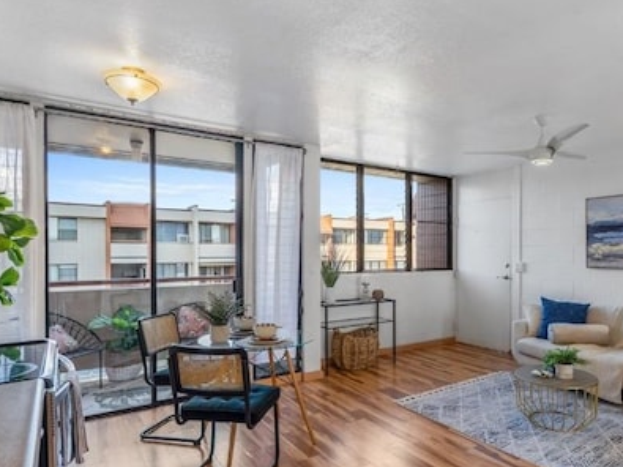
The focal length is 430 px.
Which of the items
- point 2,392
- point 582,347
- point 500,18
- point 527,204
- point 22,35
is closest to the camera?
point 2,392

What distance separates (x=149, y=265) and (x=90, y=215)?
0.62m

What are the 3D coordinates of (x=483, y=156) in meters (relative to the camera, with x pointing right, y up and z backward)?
(2.03, 0.90, -4.87)

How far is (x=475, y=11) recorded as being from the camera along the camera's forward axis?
77.8 inches

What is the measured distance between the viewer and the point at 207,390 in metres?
2.62

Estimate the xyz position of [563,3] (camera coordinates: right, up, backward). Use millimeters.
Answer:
(1155, 1047, -1857)

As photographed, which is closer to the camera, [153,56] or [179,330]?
[153,56]

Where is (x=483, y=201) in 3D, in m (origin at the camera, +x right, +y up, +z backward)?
(2.47, 0.46, -5.90)

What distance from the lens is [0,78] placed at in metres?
3.20

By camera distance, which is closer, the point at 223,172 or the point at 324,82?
the point at 324,82

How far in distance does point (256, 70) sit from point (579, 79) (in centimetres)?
210

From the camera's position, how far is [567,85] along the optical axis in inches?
109

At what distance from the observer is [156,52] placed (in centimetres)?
264

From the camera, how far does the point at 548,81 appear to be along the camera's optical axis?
271cm

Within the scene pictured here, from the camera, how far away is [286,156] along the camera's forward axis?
460 cm

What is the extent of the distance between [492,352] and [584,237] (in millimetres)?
1954

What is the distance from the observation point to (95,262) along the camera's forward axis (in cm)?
395

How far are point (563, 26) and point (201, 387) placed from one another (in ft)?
9.11

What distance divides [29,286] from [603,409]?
4.63 meters

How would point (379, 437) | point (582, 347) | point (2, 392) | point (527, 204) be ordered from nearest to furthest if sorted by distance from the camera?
point (2, 392)
point (379, 437)
point (582, 347)
point (527, 204)

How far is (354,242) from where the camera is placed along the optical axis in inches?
223

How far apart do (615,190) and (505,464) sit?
10.8 ft

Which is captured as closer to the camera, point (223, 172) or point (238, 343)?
point (238, 343)
